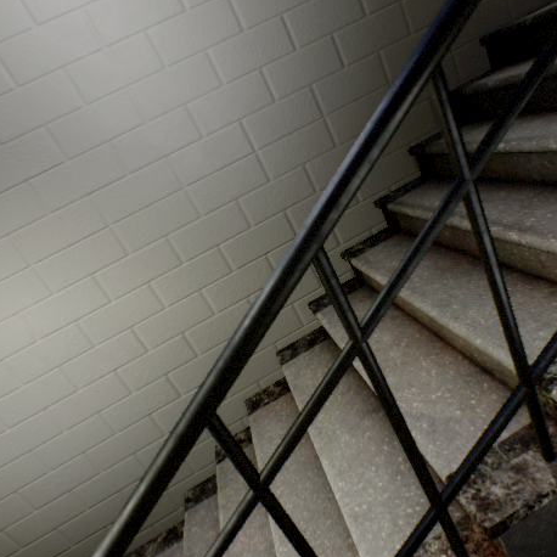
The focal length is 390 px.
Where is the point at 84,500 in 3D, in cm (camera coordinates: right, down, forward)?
(-110, 127, 234)

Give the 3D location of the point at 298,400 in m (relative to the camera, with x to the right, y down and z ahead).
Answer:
(0.10, 0.57, 1.84)

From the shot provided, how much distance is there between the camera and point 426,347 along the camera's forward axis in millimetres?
1466

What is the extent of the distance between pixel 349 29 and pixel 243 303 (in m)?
1.51

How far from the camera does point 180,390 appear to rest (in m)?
2.27

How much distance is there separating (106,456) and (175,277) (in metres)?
1.11

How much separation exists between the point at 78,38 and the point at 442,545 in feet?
7.46

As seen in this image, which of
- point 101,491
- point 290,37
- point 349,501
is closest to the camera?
point 349,501

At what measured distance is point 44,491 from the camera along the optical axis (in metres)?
2.27

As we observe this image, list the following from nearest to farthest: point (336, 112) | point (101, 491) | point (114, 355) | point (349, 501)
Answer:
point (349, 501) → point (336, 112) → point (114, 355) → point (101, 491)

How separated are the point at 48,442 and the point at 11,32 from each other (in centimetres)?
197

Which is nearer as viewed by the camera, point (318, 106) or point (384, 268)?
point (384, 268)

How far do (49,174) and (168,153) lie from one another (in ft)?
1.74

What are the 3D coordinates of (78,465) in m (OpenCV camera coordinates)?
(-1.10, 1.03, 2.27)

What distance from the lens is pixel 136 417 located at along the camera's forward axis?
2.26 meters

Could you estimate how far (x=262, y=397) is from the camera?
2.31m

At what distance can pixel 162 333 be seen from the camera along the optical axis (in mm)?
2149

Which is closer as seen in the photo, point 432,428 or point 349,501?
point 432,428

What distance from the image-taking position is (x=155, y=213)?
1966 mm

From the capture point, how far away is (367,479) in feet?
4.31

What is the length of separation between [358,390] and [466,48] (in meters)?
1.90

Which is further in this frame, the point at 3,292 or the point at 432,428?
the point at 3,292

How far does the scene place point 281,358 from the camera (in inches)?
87.8
